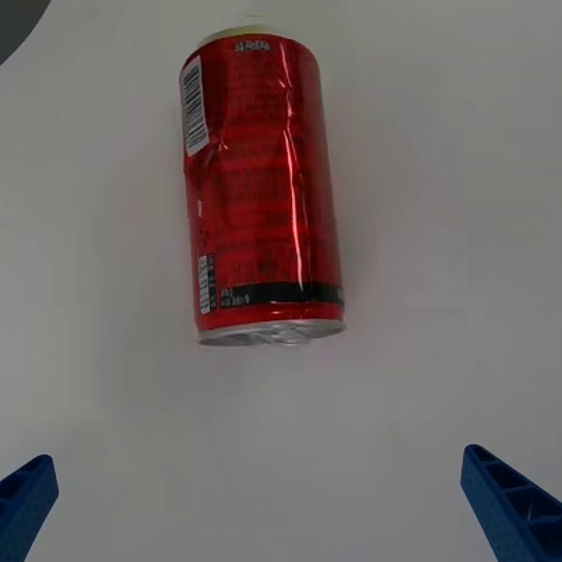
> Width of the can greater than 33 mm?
yes
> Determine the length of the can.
~111 mm
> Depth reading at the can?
~177 mm
